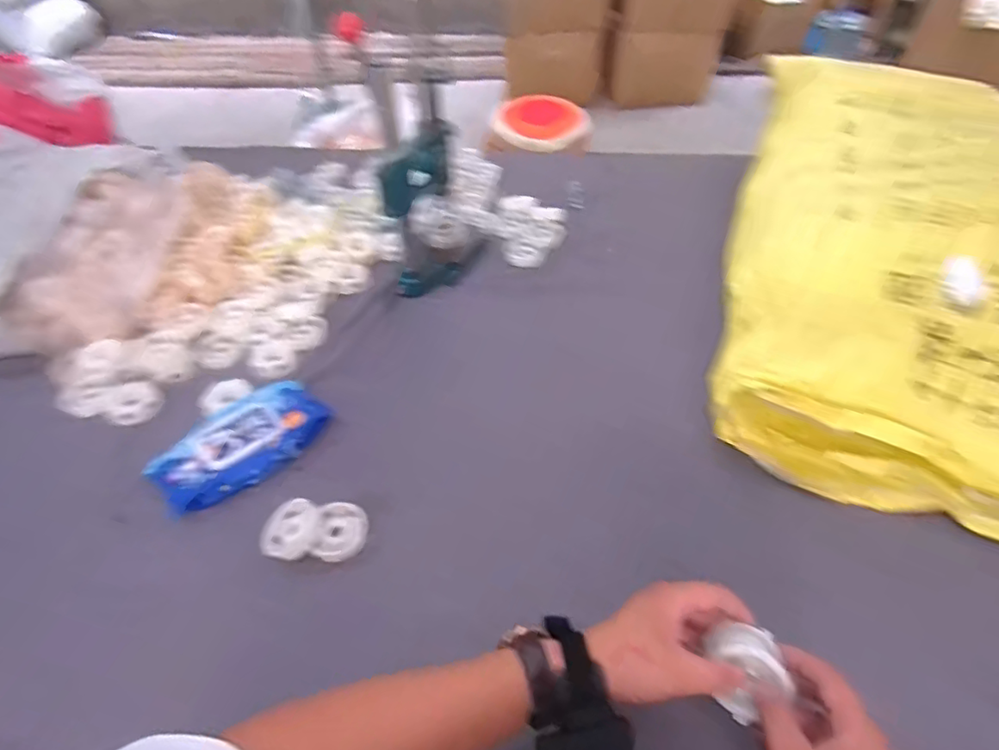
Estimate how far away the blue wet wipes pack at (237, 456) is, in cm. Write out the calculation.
Endpoints: (166, 501), (315, 397)
Real size ≈ 22.3 cm
Size in pixels = √((315 - 166)² + (501 - 397)²) = 182 px
Focal length ≈ 590 px
Distance from the camera = focal length × real size / size in pixels = 590 × 22.3 / 182 = 72.3 cm
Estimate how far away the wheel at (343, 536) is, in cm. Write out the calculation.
Endpoints: (339, 501), (339, 563)
Real size ≈ 6.7 cm
Size in pixels = 563 - 501 = 62 px
Distance from the camera = focal length × real size / size in pixels = 590 × 6.7 / 62 = 63.8 cm
